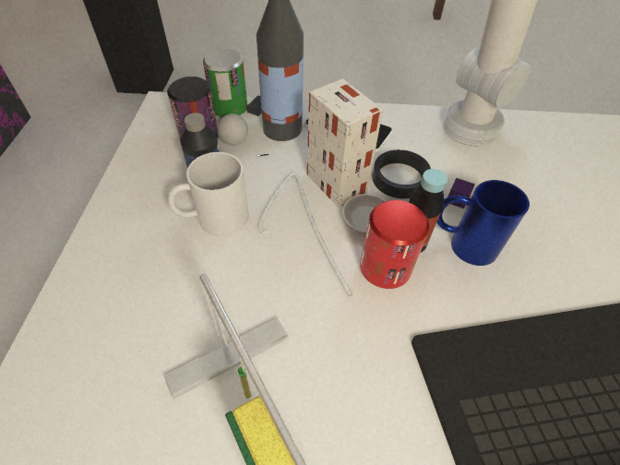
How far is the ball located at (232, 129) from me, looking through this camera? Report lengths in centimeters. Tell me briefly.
Maybe 75.3 centimeters.
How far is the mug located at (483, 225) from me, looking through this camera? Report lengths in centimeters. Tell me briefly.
Maybe 58.4 centimeters.
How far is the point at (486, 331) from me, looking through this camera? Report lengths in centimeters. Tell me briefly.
Maybe 56.8 centimeters.
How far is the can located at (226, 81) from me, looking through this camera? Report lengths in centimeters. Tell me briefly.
Maybe 77.7 centimeters.
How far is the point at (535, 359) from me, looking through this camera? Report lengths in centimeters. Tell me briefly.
Maybe 54.8 centimeters.
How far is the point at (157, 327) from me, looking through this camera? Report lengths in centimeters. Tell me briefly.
Maybe 56.5 centimeters.
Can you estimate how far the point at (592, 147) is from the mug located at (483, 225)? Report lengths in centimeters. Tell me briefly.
~38.6 centimeters
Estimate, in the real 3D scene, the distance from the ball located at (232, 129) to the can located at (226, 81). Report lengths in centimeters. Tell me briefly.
I get 9.8 centimeters.
